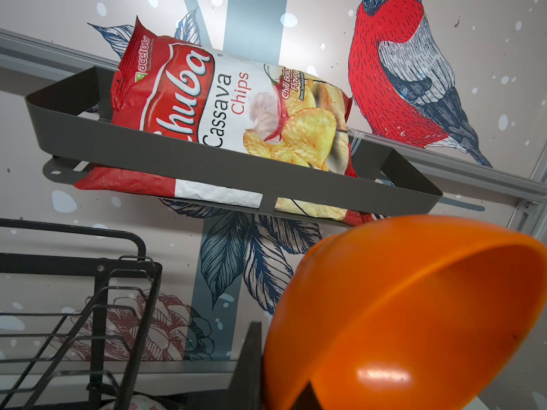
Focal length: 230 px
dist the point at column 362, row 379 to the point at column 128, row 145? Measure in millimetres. 215
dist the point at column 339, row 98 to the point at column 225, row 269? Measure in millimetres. 319
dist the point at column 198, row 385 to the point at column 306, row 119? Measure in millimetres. 425
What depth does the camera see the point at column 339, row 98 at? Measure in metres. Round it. 0.27
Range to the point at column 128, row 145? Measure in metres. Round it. 0.18
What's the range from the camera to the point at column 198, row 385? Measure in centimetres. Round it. 39
